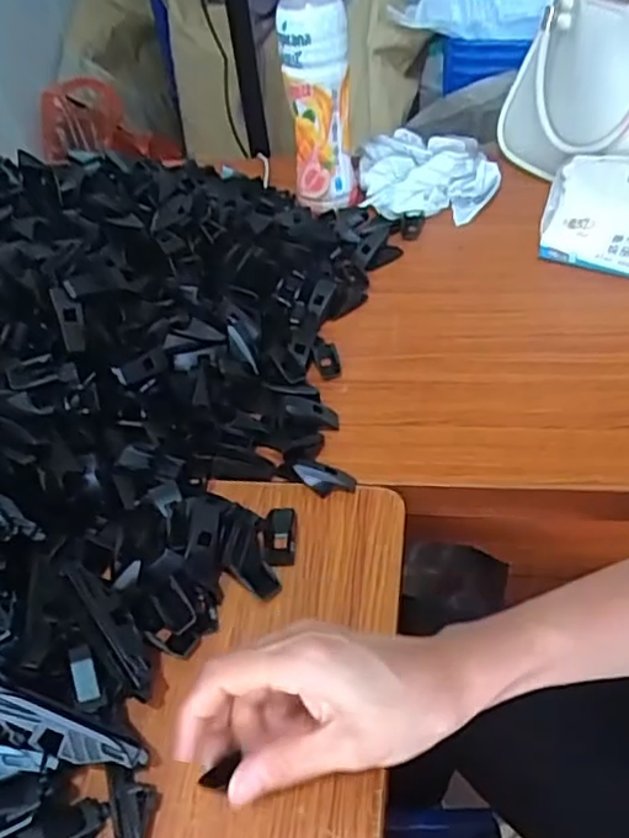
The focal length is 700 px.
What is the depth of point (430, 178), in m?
0.698
